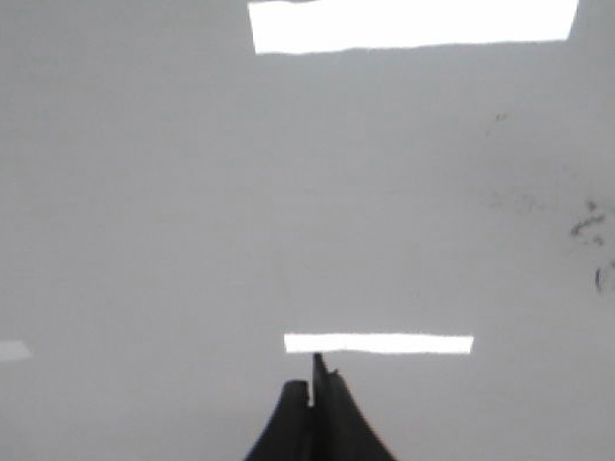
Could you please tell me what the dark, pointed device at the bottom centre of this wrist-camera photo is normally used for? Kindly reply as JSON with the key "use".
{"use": "gripping and holding objects"}

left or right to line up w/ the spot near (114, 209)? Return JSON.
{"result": "left"}

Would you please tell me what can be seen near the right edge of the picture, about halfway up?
There are some small dark marks or smudges on a pale surface.

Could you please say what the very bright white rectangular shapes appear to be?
Lights or their reflections

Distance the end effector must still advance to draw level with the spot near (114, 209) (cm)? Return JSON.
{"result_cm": 27.3}

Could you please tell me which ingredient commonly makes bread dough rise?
Yeast

